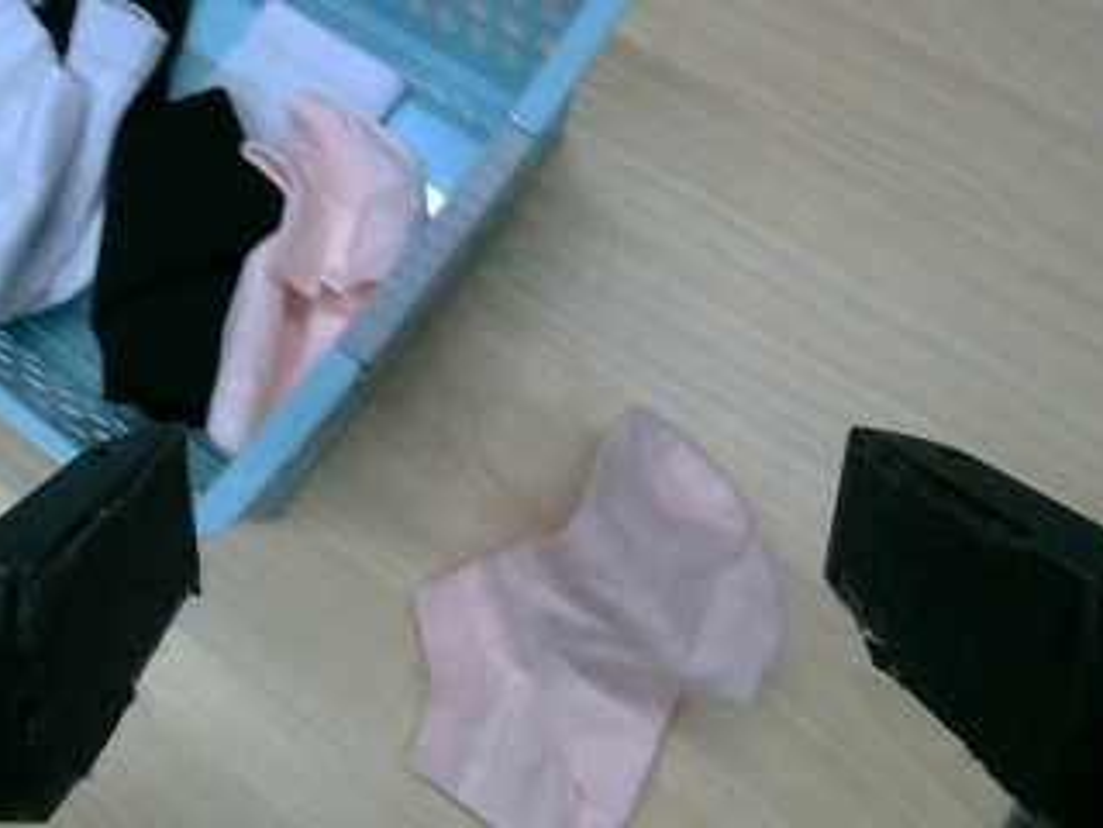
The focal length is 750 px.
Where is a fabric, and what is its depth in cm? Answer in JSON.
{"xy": [615, 619], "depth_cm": 25.3}
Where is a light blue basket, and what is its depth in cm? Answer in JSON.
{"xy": [491, 56], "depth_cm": 28.5}
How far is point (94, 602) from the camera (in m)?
0.070
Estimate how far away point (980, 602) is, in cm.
7.0
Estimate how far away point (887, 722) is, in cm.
24.1
